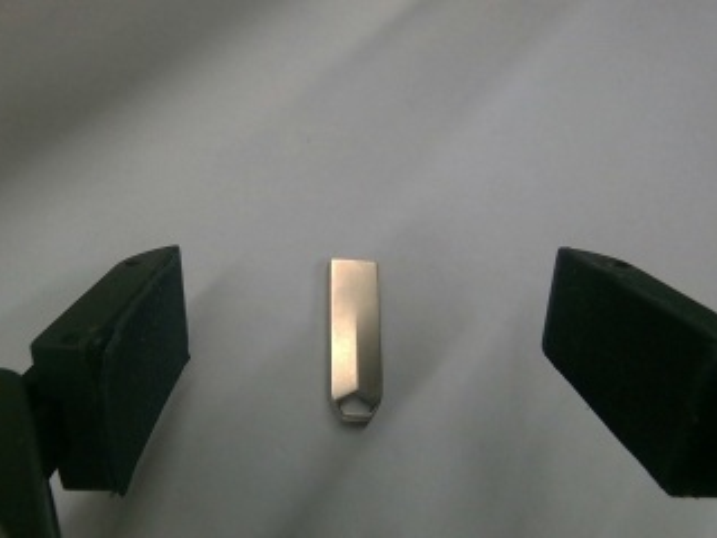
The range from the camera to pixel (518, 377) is 5.1 inches.
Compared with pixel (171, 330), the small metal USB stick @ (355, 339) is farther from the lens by 1.3 inches.
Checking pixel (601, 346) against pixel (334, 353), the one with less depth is pixel (601, 346).
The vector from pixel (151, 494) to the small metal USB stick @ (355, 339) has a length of 2.2 inches.
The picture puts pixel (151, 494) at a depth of 3.9 inches.
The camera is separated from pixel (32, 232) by 4.3 inches.
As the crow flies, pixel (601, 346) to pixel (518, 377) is 1.8 inches.
